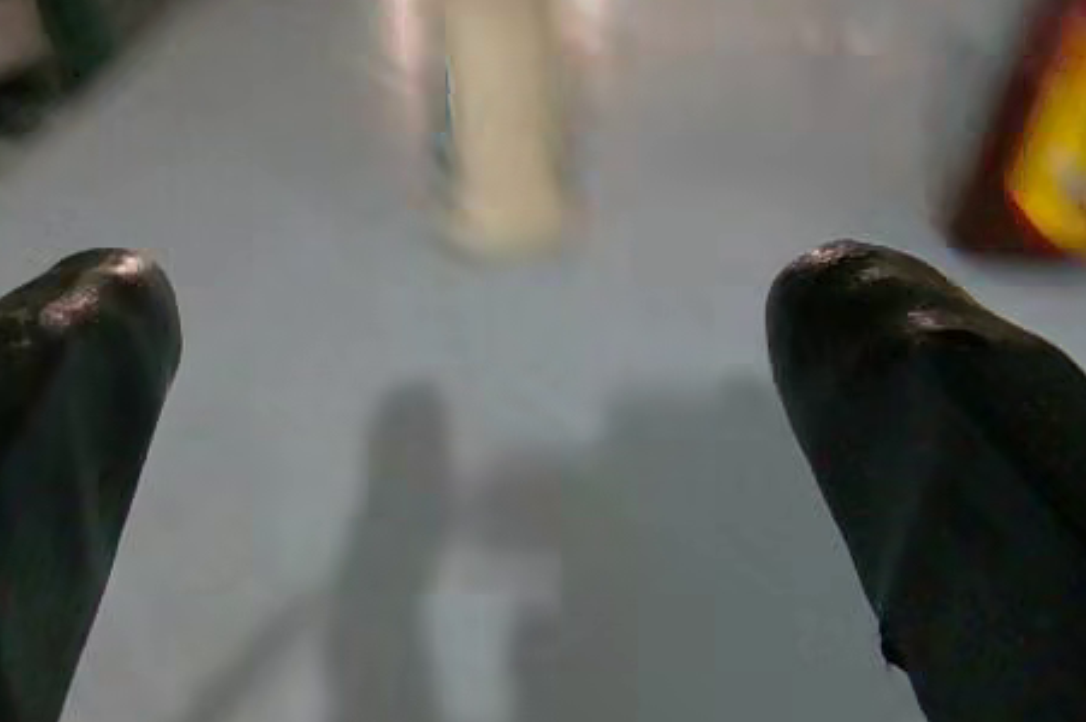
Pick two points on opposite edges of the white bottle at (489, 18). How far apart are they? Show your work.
Real span ≈ 3.3 cm
Opposite edges: (438, 23), (553, 14)
Apparent span = √((553 − 438)² + (23 − 14)²) = 115 px
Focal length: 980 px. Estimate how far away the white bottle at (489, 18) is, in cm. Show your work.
Depth = focal length × real span ÷ apparent span = 980 × 3.3 ÷ 115 = 28.1 cm
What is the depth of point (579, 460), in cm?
22.3
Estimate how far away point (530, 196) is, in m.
0.31
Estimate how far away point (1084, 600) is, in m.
0.06
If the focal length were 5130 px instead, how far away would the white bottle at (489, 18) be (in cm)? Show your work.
Depth = focal length × real span ÷ apparent span = 5130 × 3.3 ÷ 115 = 147.2 cm
